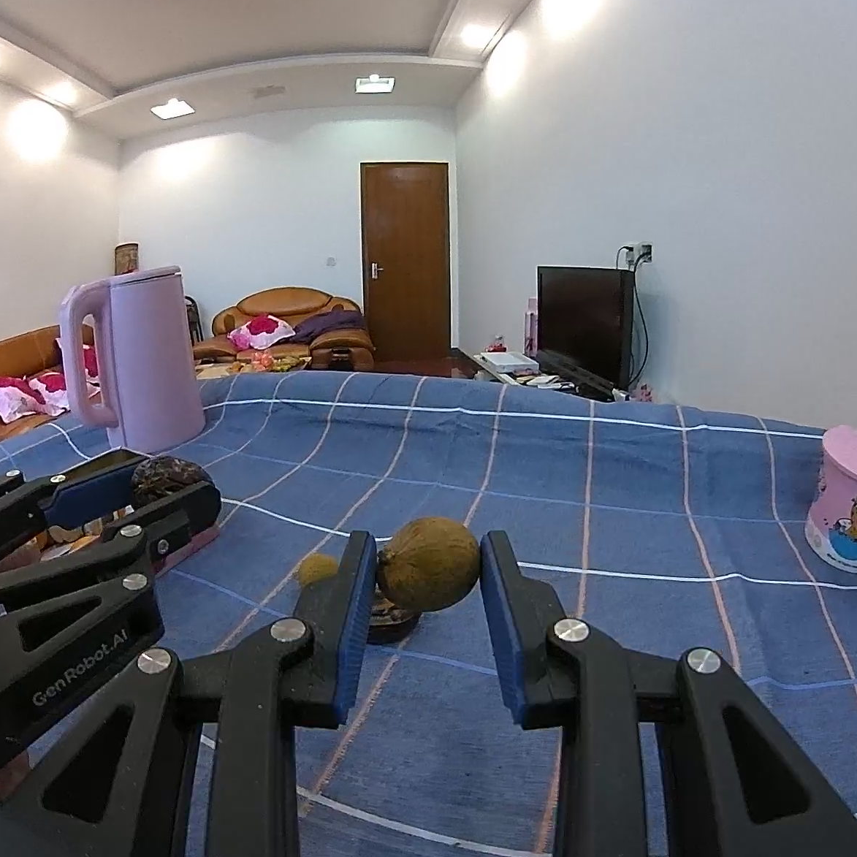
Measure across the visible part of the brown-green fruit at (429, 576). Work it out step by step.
Physical span ≈ 2.6 cm
Edges: (429, 517), (429, 611)
Apparent span = 611 - 517 = 94 px
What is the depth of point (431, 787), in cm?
13.5
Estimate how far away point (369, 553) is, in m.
0.109
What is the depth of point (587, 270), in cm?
164.9
